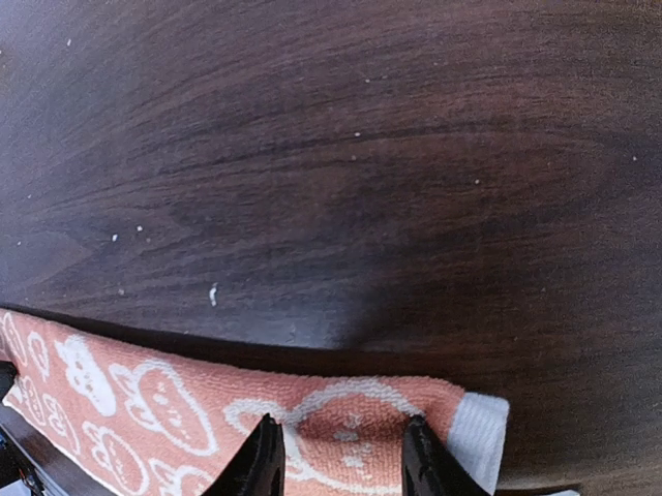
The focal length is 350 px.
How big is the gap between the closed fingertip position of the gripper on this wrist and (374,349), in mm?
27

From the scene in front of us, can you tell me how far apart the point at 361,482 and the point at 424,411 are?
0.04m

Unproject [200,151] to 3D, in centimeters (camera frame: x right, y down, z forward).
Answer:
(-5.0, -3.5, 11.9)

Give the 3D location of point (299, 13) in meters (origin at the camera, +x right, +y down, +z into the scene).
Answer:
(-0.012, -0.078, 0.100)

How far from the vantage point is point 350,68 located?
96 millimetres

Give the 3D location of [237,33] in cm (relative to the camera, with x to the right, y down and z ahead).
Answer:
(-3.6, -7.8, 11.0)

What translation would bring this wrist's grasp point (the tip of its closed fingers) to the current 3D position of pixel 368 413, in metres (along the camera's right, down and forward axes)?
(0.008, -0.006, 0.002)

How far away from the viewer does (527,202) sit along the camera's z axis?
82mm

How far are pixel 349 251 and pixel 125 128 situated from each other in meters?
0.12

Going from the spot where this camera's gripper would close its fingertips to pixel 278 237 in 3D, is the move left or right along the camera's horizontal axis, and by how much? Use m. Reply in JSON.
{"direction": "left", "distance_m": 0.020}

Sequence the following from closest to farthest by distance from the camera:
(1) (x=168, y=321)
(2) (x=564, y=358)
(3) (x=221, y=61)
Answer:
(2) (x=564, y=358) → (3) (x=221, y=61) → (1) (x=168, y=321)

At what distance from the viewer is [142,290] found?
0.453ft

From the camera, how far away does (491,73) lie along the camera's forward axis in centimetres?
8.2

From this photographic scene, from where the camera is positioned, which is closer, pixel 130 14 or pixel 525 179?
pixel 525 179

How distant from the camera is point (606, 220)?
7.4cm

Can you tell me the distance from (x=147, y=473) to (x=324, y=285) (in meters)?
0.16

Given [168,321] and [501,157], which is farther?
[168,321]

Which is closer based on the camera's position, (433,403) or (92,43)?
(433,403)

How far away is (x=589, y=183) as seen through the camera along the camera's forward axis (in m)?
0.08

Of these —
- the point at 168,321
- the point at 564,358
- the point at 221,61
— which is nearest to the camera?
the point at 564,358

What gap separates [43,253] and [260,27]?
20.3 centimetres

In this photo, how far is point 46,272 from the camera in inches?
7.11

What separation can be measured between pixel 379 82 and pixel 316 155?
2.9 centimetres

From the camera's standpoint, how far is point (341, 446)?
0.10 m

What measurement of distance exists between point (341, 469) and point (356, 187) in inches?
3.53

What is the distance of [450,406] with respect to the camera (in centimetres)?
8.7

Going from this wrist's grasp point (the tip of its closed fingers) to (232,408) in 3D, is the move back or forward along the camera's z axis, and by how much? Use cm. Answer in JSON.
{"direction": "forward", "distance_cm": 1.8}
